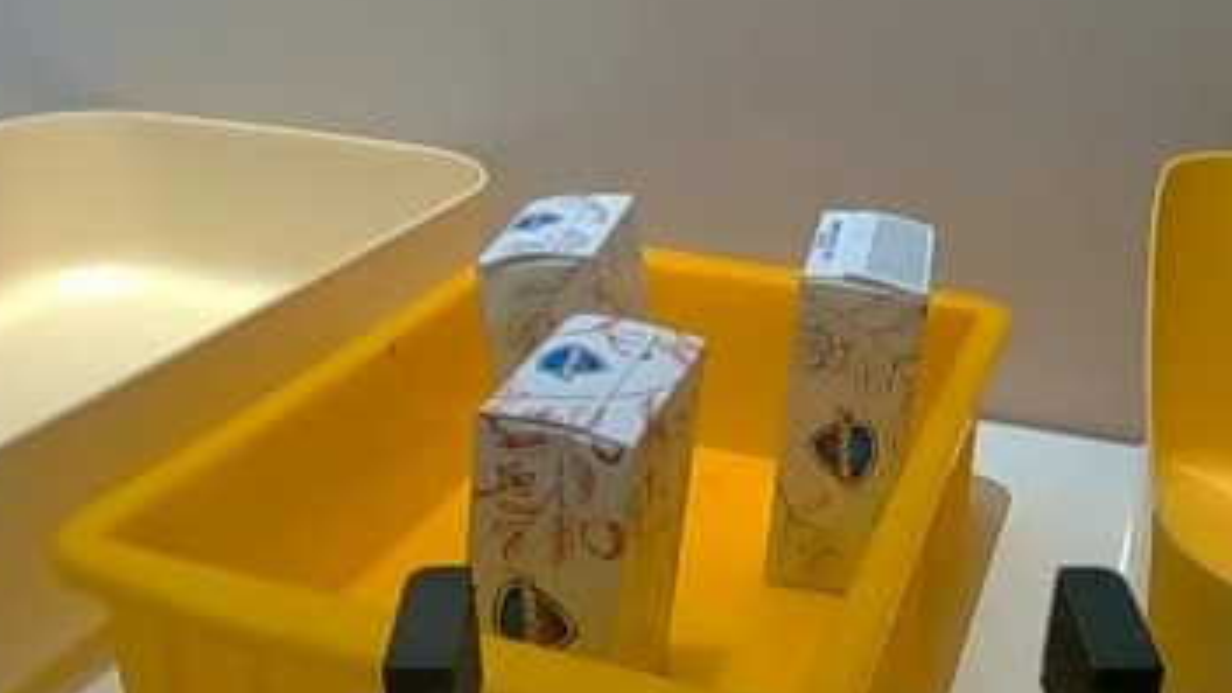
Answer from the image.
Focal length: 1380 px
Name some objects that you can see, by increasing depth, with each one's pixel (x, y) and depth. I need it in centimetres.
1. white patterned box: [582, 463]; 28.5 cm
2. white patterned box: [866, 278]; 37.2 cm
3. white patterned box: [554, 260]; 38.0 cm

